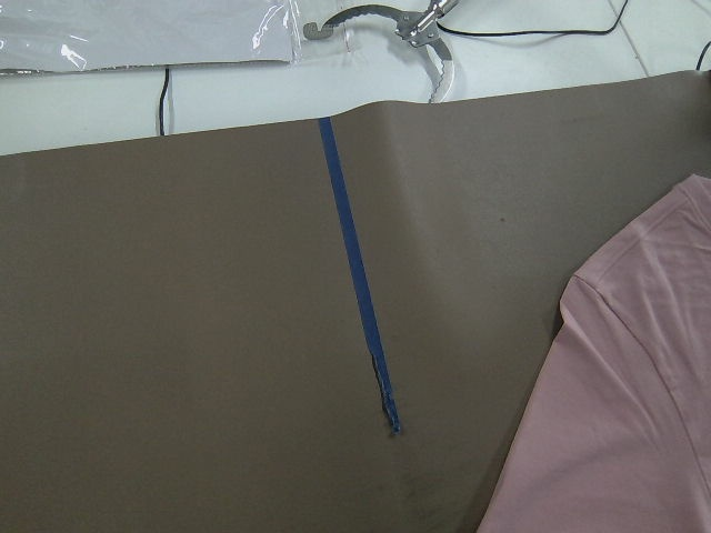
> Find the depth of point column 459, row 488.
around 0.328 metres
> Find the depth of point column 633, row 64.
around 0.615 metres
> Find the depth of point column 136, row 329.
around 0.349 metres
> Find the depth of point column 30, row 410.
around 0.325 metres
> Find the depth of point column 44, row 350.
around 0.339 metres
